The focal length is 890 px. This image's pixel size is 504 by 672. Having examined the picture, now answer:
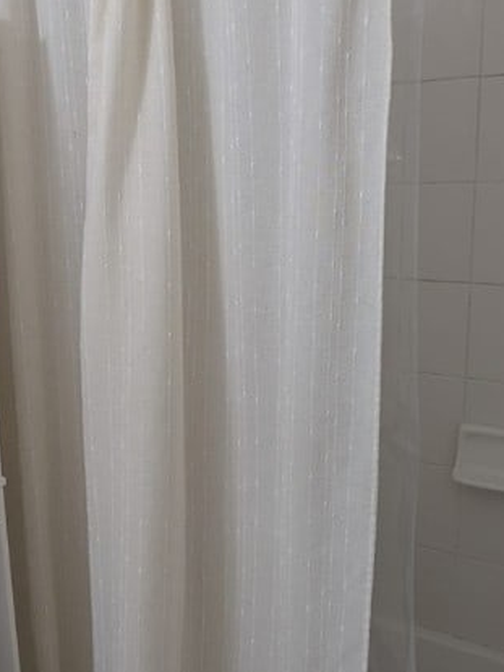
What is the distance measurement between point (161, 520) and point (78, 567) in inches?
15.6

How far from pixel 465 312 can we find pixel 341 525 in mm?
795

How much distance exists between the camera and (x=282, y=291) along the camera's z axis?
4.35 ft

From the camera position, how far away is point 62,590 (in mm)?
1738

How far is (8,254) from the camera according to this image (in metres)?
1.59

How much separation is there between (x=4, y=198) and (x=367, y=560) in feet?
2.90

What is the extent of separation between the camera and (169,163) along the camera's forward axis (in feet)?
4.37

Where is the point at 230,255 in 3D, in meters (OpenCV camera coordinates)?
(-0.03, -0.12, 1.35)

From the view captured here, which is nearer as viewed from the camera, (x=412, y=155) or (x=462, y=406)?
(x=412, y=155)

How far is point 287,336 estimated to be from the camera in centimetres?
131

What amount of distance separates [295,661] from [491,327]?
88cm

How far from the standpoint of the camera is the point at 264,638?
1.42m

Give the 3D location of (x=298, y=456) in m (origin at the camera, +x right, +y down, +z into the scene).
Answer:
(0.07, 0.18, 1.32)

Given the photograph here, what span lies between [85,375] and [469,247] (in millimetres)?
914

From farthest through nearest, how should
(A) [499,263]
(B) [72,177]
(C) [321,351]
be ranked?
(A) [499,263], (B) [72,177], (C) [321,351]

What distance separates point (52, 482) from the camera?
170 cm

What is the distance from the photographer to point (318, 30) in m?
1.20

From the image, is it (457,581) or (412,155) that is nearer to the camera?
(412,155)

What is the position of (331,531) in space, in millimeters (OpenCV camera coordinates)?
(117, 290, 1315)

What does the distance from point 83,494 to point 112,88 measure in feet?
2.47

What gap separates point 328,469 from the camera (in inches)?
51.4

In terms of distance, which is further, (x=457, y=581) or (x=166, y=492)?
(x=457, y=581)

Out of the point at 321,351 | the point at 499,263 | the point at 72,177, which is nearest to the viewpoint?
the point at 321,351
